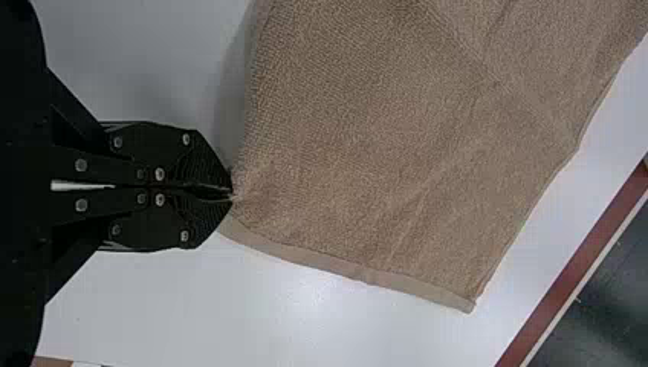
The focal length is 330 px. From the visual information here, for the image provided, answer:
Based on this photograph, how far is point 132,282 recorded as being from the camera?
0.852 ft

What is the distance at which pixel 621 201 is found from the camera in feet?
6.777

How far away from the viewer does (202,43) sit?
0.772 ft

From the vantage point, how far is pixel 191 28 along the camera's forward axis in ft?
0.752

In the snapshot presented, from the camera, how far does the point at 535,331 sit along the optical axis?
209.0 cm

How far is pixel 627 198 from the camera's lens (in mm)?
2073
